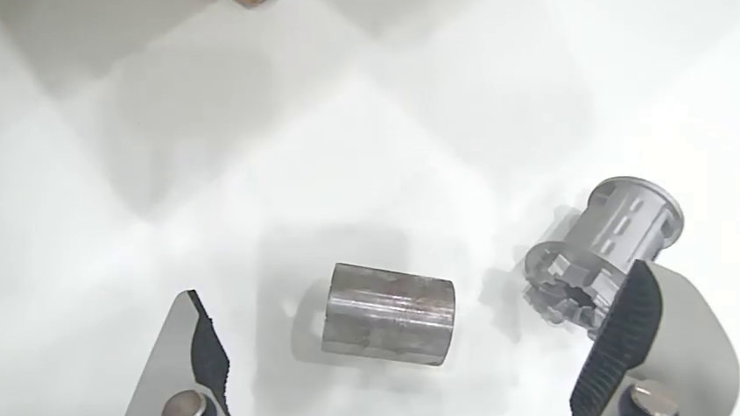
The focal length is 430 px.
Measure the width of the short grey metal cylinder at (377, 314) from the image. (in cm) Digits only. 5
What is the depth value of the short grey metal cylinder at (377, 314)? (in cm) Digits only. 17
